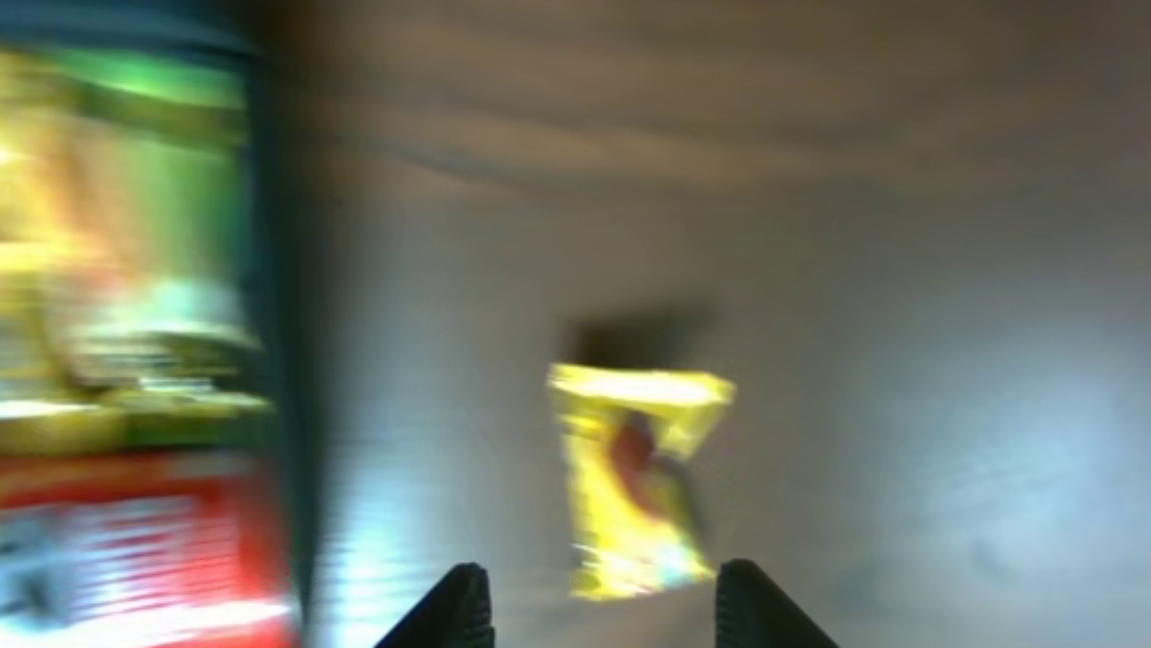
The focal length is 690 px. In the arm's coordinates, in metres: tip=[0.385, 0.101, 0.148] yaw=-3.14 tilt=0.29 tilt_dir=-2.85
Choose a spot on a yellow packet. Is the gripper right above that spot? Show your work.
Yellow packet: at (636, 414)
Spot straight below the gripper: (470, 311)
Error right in the image ≈ 0.052 m
Error up in the image ≈ -0.034 m
Image right, in the arm's axes = (cos(yaw), sin(yaw)) = (cos(-3.14), sin(-3.14)) = (-1.000, -0.002)
Image up, in the arm's axes = (-sin(yaw), cos(yaw)) = (0.002, -1.000)
Move = error right × image right + error up × image up = 0.052 × (-1.000, -0.002) + (-0.034) × (0.002, -1.000) = (-0.052, 0.034) m
New position = tip + move = (0.385, 0.101) + (-0.052, 0.034) = (0.333, 0.135) m
Distance to move = √((-0.052)² + 0.034²) = 0.062 m
Lined up (within 0.02 m)? 0.062 ≥ 0.02, so no
